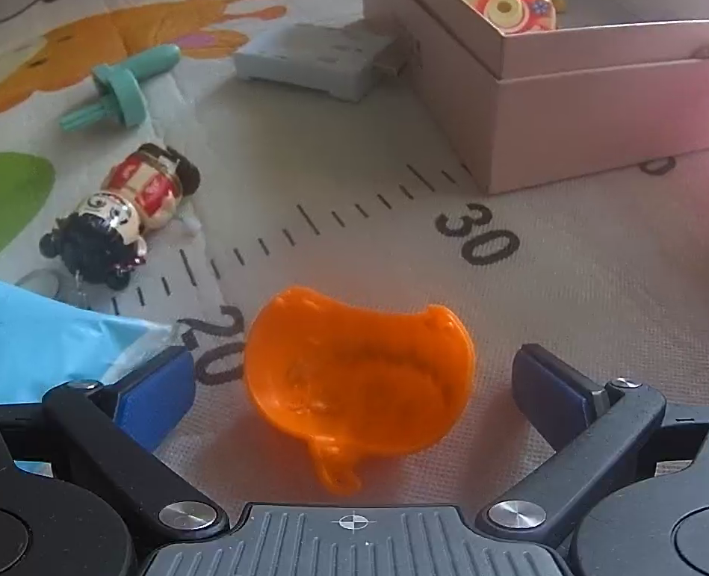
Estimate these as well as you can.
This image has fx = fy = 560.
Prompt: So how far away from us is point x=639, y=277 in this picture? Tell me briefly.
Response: From where the picture was taken, point x=639, y=277 is about 18.6 cm away.

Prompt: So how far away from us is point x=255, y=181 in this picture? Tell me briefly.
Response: From where the picture was taken, point x=255, y=181 is about 23.4 cm away.

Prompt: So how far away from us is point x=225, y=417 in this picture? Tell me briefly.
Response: From where the picture was taken, point x=225, y=417 is about 16.1 cm away.

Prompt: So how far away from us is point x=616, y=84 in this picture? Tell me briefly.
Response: From where the picture was taken, point x=616, y=84 is about 18.8 cm away.

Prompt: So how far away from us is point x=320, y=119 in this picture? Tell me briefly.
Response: From where the picture was taken, point x=320, y=119 is about 26.3 cm away.

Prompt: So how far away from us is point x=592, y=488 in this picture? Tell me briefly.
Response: From where the picture was taken, point x=592, y=488 is about 7.0 cm away.

